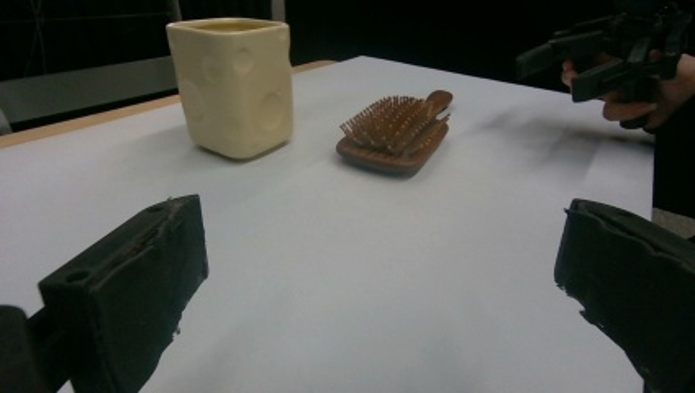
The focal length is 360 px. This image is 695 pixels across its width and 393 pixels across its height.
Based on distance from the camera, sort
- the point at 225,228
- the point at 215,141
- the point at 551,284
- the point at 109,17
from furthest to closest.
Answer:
the point at 109,17, the point at 215,141, the point at 225,228, the point at 551,284

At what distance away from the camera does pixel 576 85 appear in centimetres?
30.0

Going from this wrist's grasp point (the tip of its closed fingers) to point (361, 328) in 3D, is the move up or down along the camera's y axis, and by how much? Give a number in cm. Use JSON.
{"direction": "down", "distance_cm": 6.0}

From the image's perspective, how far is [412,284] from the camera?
20.9 cm

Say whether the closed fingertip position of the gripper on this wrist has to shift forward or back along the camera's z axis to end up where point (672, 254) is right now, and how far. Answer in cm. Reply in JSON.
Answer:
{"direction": "back", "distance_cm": 5.2}

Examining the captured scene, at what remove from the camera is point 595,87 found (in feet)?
0.981

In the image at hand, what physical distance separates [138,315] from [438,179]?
0.280m

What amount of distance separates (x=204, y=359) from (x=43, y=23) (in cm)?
178.9

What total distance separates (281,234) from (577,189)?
0.257 m

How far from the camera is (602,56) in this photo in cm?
36.4

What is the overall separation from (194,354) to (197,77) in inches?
8.69

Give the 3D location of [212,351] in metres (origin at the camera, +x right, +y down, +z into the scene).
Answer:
(-0.065, 0.074, 0.169)

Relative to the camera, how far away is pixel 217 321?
18.3 centimetres

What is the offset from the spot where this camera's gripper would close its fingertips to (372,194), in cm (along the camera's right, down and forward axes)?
(1.1, -1.0, 17.7)

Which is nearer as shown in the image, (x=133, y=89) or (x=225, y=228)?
(x=225, y=228)

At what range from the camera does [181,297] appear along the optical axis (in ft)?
0.254

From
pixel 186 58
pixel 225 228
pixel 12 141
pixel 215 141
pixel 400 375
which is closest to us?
pixel 400 375

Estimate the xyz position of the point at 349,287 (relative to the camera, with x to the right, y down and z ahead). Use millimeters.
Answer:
(1, 52, 205)

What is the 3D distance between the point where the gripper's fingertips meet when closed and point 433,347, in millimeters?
96

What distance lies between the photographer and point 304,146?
0.362 m

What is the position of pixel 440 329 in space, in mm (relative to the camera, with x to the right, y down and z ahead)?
(48, 69, 183)

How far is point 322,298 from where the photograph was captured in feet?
0.649

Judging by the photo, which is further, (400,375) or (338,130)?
(338,130)

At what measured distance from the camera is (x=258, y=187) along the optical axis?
0.962 feet

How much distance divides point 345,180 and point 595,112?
1.308 feet

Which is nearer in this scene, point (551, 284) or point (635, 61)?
point (551, 284)

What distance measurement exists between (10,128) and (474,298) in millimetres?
1774
